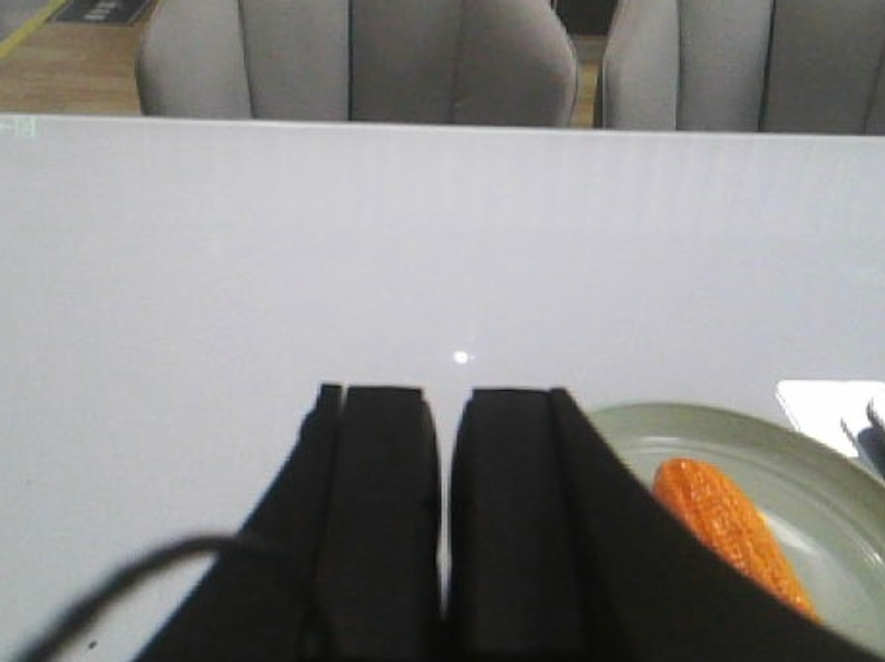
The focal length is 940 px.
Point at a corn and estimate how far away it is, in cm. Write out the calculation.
Position in the image: (705, 499)
Edges: (664, 461), (809, 599)
Apparent size = √((809 − 664)² + (599 − 461)²) = 200 px
True size ≈ 8.8 cm
Depth = focal length × true size ÷ apparent size = 940 × 8.8 ÷ 200 = 41.4 cm
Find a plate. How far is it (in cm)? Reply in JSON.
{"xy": [880, 576], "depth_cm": 41.9}
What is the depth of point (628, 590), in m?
0.073
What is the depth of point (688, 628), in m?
0.068
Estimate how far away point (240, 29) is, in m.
1.061
